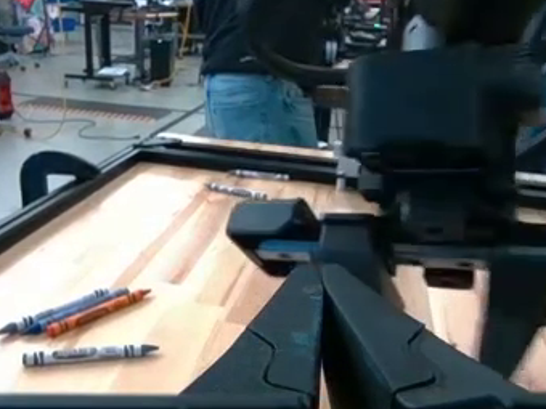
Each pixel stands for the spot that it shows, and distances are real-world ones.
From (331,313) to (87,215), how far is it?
0.567 meters

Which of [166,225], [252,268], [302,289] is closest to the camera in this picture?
[302,289]

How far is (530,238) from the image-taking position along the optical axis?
194mm

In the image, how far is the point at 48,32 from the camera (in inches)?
195.03

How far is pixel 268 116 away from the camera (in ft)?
3.540

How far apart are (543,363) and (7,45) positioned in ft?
18.132

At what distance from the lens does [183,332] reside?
1.338ft

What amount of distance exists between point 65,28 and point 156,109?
4.405 ft

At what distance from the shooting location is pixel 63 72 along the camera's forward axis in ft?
17.691

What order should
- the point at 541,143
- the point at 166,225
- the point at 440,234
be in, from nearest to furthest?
the point at 440,234
the point at 166,225
the point at 541,143

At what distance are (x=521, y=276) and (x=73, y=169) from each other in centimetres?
60.3

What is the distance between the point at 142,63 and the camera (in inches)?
215.94

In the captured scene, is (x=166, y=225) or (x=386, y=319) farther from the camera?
(x=166, y=225)

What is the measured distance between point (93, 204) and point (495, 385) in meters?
0.630

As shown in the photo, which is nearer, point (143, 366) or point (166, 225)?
point (143, 366)

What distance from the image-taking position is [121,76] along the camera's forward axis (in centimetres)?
554.4

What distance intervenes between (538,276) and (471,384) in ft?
0.444

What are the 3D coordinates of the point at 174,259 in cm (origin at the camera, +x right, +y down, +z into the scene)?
(-9.9, 5.5, 52.2)

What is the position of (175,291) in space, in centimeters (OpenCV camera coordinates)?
(-8.7, 7.7, 46.6)

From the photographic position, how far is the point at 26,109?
4.931 metres

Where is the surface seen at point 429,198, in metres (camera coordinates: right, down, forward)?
(0.061, -0.003, 0.201)

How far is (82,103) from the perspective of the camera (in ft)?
16.977

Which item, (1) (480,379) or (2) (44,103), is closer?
(1) (480,379)
